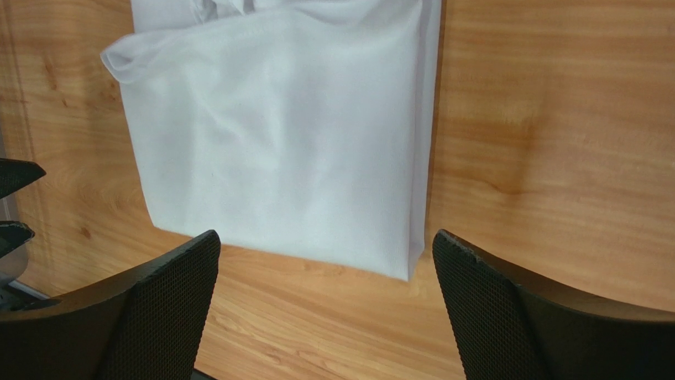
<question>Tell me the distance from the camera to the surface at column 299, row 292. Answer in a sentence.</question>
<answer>Its depth is about 28.9cm.</answer>
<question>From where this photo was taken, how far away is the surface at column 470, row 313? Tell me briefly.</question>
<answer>Approximately 11.0cm.</answer>
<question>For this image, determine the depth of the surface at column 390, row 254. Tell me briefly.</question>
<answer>Approximately 22.1cm.</answer>
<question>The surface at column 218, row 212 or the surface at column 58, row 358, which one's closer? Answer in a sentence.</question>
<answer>I'd say the surface at column 58, row 358.</answer>
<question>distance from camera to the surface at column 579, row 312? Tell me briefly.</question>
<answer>Roughly 6.3cm from the viewpoint.</answer>
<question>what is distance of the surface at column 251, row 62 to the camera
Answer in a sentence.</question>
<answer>It's roughly 24.4cm from the lens.</answer>
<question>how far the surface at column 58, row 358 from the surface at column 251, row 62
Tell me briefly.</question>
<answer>~21.8cm</answer>
